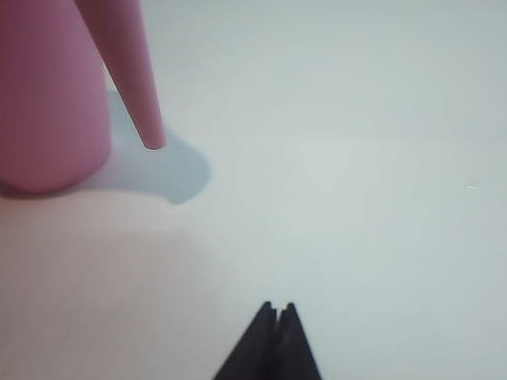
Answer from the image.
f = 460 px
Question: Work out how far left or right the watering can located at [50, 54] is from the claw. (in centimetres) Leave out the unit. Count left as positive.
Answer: 14.0

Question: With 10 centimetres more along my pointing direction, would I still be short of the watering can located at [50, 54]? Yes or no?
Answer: Yes.

